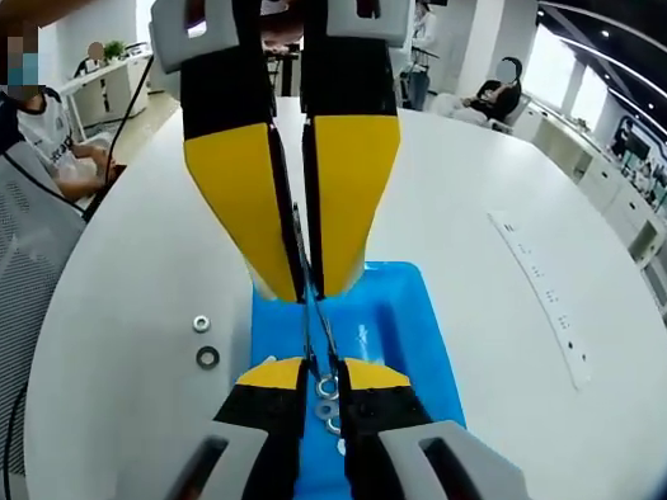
Input: What's the z-distance of the spot at (507, 354) from the camera, in centimetres? Return JSON.
Output: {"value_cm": 20.9}
Input: Find any washers. Give the pixel, then the depth in centimetres. Return JSON.
Output: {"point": [325, 410], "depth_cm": 16.5}
Input: depth from camera for the container seen at (407, 322)
(in centimetres) Return JSON.
Output: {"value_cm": 19.9}
